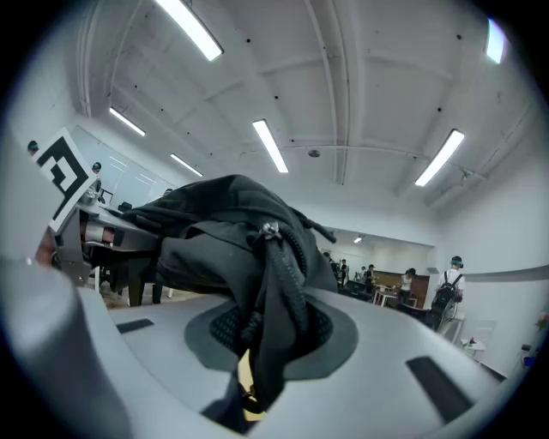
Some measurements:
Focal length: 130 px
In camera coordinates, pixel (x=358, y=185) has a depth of 3.27 m.
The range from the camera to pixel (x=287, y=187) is 4.03 m.
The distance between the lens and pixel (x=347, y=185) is 3.37 m.
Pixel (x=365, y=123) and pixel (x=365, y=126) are 0.07 m apart.
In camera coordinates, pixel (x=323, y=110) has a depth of 1.80 m.
